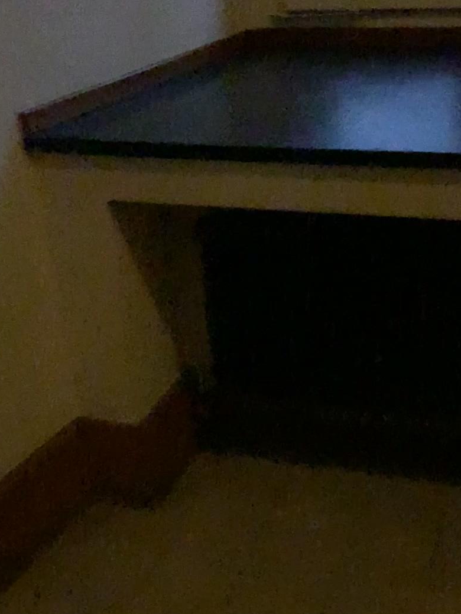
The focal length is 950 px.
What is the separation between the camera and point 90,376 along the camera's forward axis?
2.24 metres

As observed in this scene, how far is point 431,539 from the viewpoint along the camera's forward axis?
211 cm

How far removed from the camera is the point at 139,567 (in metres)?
2.10

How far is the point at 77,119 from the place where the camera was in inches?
82.5

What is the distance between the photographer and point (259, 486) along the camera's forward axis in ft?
7.74

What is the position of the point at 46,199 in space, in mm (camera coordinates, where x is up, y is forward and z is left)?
(230, 2072, 395)

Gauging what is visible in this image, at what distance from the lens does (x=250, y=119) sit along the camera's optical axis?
261 centimetres

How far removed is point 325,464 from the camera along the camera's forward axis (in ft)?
7.92

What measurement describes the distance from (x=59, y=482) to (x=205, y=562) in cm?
40

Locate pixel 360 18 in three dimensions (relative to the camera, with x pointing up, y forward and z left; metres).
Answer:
(0.81, 2.67, -0.37)

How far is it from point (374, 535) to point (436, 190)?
2.75 ft

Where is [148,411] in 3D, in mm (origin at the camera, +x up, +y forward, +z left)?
(-256, 2307, 199)

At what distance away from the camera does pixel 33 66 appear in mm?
2023

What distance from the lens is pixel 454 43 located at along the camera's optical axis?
2637 millimetres
